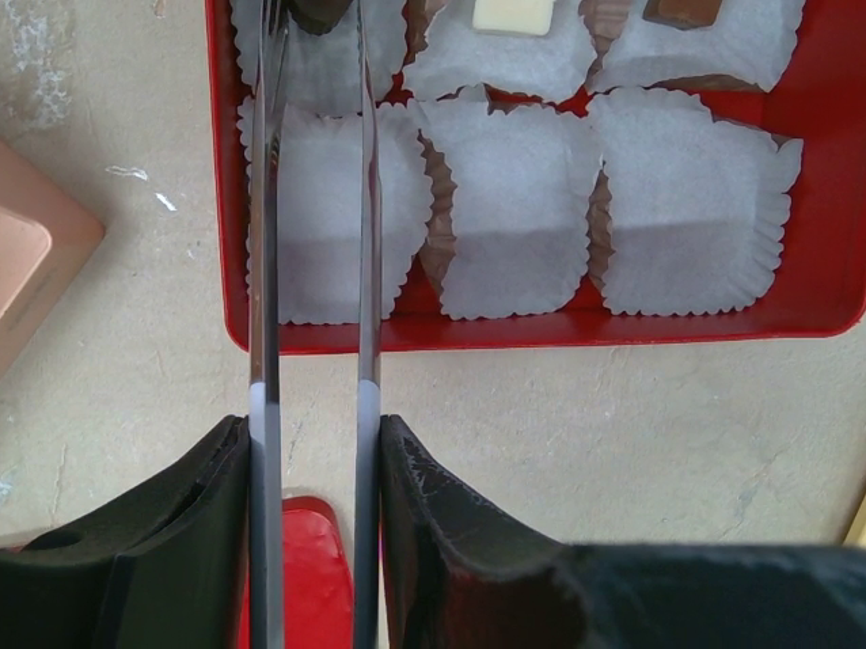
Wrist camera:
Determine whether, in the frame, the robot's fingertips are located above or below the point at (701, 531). Above
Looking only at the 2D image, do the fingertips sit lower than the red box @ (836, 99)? Yes
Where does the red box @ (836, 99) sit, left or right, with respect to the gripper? Right
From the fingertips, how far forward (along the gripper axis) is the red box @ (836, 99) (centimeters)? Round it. 10 centimetres
